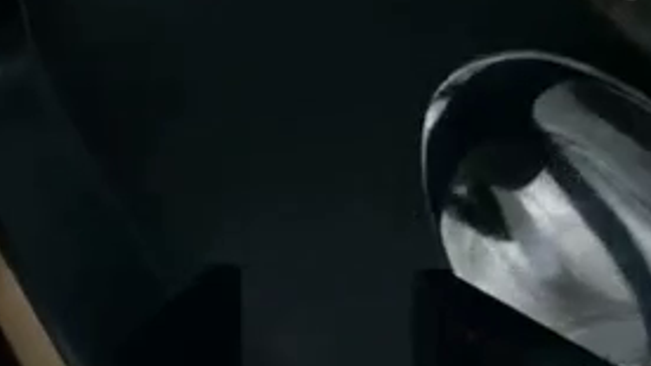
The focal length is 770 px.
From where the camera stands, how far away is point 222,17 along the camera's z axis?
14.0cm

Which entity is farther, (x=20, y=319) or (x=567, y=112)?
(x=20, y=319)

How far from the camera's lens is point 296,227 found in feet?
0.474

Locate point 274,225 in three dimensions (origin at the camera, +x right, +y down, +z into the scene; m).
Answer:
(-0.010, 0.008, 0.147)

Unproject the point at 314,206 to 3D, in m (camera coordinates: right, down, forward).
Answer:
(-0.002, 0.004, 0.141)

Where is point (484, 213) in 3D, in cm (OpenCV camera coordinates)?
(2.4, 0.5, 11.8)

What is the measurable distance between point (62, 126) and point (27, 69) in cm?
1.6

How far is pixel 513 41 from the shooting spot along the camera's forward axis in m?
0.112

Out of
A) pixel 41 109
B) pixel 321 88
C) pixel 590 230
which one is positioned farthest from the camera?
pixel 41 109

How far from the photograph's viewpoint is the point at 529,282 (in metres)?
0.115

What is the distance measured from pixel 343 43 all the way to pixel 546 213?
0.042m

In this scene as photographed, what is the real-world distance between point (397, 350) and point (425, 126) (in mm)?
43

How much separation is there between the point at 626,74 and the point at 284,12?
0.056 metres

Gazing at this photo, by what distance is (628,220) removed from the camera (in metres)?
0.106

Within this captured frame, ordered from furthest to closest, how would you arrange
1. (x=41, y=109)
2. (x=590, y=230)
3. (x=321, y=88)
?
(x=41, y=109) > (x=321, y=88) > (x=590, y=230)

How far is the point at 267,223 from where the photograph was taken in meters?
0.148

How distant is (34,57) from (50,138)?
0.74 inches

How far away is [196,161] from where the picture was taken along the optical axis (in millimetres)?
153

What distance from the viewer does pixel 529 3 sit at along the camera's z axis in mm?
110

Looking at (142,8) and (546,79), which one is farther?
(142,8)

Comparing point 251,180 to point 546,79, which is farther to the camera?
point 251,180

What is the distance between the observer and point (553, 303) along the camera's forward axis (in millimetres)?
113
